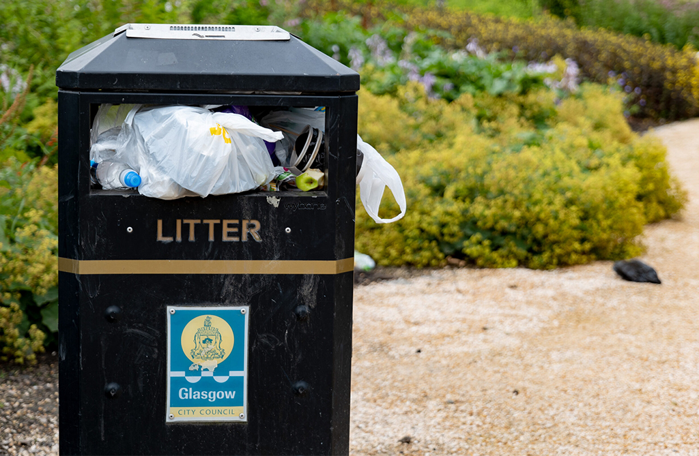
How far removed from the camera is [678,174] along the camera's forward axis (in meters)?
8.24

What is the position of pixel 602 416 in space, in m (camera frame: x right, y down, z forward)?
(1.14, 0.85, 3.28)

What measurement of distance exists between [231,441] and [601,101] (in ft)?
22.2

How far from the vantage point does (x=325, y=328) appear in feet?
6.79

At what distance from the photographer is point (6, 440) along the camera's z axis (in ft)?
9.68

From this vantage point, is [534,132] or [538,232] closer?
[538,232]

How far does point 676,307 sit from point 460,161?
1.83 meters

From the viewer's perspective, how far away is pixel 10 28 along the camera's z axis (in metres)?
5.55

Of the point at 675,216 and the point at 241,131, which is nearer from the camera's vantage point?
the point at 241,131

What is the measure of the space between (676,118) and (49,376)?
10417mm

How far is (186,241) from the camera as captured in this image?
198 centimetres

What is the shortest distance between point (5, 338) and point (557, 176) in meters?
3.89

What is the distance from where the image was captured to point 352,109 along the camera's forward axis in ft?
6.55

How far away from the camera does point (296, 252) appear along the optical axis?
6.59 ft

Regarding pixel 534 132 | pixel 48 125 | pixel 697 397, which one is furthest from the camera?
pixel 534 132

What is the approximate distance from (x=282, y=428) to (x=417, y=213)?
3.31 m

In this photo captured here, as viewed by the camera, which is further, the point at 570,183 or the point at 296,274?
the point at 570,183

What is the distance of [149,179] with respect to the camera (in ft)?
6.38

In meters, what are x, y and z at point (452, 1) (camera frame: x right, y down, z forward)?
(2.68, -5.90, 18.94)

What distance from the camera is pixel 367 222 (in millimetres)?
5516

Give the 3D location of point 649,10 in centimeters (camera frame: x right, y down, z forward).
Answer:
(641, -465, 1559)

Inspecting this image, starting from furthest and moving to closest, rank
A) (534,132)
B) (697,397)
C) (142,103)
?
(534,132) → (697,397) → (142,103)

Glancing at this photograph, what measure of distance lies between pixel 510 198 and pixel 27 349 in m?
3.30
